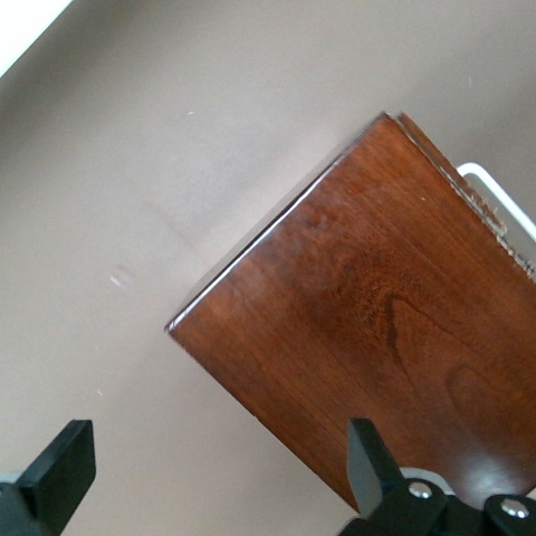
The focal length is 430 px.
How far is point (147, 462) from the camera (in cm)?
61.5
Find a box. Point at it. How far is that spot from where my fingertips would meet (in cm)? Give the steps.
Where the fingertips would meet: pixel (220, 436), depth ≈ 16.4 cm
Box: pixel (390, 336), depth ≈ 37.1 cm
Ahead = object depth - fingertip depth = 37.1 - 16.4 = 20.7 cm
Right of the fingertips ≈ 13.2 cm
Down from the fingertips ≈ -0.7 cm
Total distance = √(ahead² + right² + down²) = √(20.7² + 13.2² + (-0.7)²) = 24.6 cm
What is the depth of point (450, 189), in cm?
35.3
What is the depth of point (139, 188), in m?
0.56
